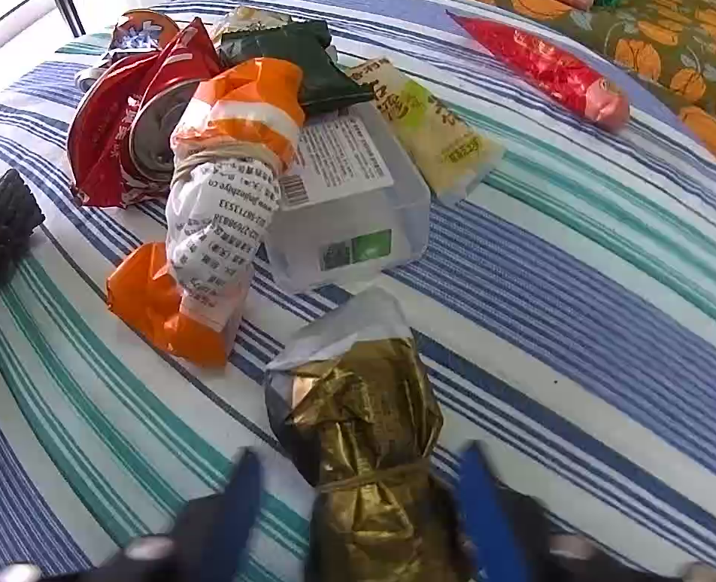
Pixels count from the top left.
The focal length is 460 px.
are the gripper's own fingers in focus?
no, they're blurry while most of the scene behind them is fairly clear.

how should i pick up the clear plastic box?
move the stuff resting on it first, then grip its sides gently

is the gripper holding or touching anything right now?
the jaws are on either side of a gold foil packet, but it's hard to tell if they're touching it.

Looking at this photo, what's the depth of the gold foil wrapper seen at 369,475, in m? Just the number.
0.108

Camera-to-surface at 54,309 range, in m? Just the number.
0.174

